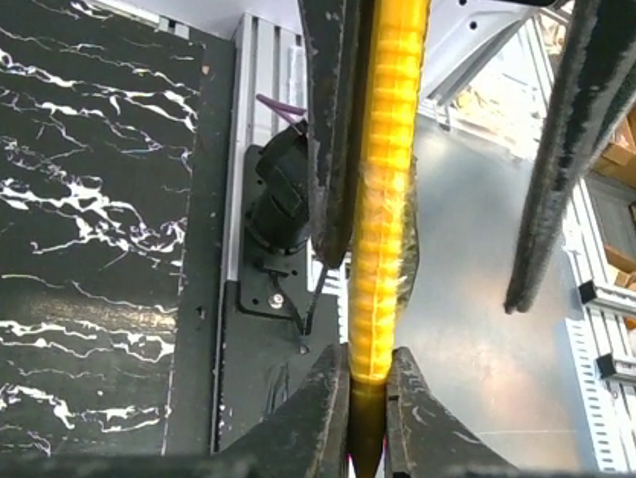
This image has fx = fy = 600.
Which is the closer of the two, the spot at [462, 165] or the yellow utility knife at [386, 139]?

yellow utility knife at [386, 139]

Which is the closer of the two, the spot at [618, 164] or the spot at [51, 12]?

spot at [51, 12]

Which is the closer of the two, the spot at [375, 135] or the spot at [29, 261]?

spot at [375, 135]

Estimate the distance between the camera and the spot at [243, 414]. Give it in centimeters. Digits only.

51.8

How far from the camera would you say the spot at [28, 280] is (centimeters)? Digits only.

50.1

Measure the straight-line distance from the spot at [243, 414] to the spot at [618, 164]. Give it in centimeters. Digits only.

270.3

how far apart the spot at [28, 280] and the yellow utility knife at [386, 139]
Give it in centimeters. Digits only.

46.6

